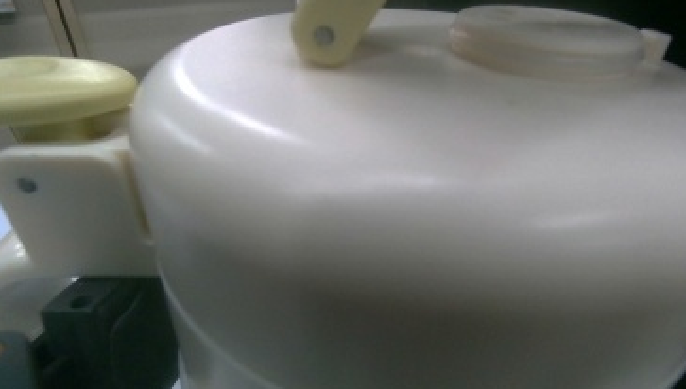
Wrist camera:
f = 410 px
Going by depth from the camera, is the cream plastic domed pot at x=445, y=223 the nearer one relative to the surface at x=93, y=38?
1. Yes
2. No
1
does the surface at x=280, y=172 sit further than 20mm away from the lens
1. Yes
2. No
1
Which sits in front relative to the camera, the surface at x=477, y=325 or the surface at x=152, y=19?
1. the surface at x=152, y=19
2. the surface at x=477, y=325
2
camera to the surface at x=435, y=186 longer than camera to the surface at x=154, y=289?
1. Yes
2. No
2
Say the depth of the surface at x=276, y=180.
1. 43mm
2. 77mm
1
